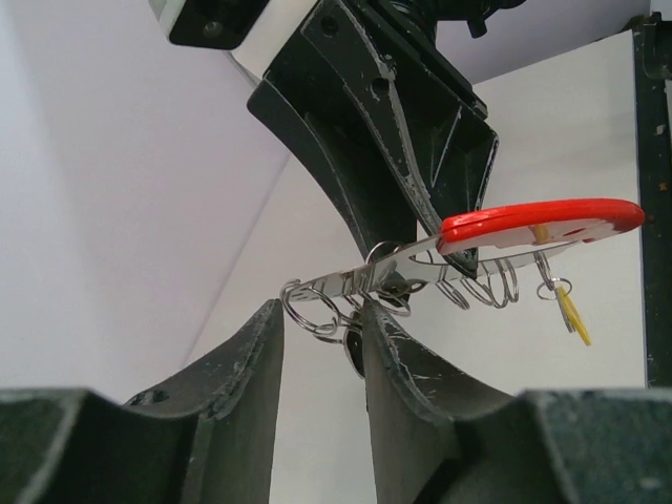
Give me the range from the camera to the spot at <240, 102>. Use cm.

approx. 101.2 cm

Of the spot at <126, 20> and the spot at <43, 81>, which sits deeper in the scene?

the spot at <126, 20>

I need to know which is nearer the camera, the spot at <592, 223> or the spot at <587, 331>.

the spot at <592, 223>

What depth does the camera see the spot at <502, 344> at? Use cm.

approx. 49.1 cm

